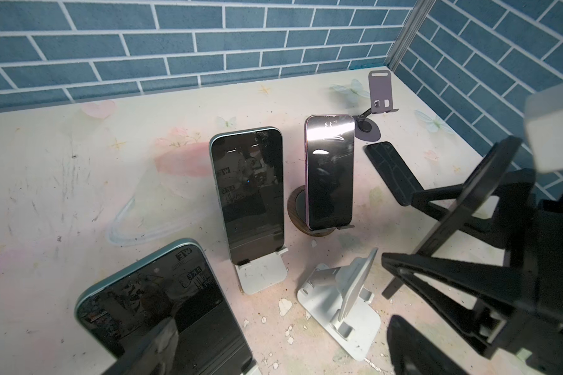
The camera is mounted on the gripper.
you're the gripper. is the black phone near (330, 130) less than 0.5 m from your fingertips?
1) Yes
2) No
1) Yes
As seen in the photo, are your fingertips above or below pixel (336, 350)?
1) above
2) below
1) above
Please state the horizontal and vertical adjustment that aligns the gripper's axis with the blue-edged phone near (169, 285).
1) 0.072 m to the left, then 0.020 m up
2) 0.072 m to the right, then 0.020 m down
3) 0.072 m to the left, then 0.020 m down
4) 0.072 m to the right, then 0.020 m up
3) 0.072 m to the left, then 0.020 m down
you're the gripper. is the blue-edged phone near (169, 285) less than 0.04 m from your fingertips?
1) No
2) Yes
1) No
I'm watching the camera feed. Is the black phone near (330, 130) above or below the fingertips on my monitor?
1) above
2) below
1) above
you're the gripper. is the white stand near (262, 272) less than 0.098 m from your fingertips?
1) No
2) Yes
1) No
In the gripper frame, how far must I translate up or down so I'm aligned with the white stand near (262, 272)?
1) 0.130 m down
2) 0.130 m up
1) 0.130 m down
